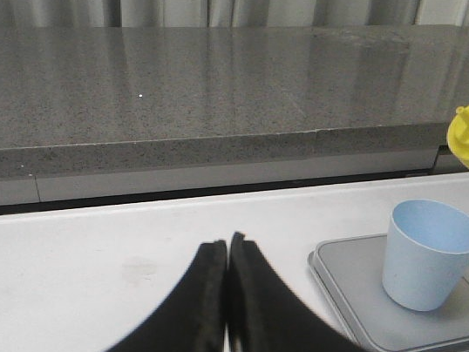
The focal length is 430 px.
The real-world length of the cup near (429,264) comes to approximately 10.1 cm.
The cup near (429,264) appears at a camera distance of 35.6 cm.
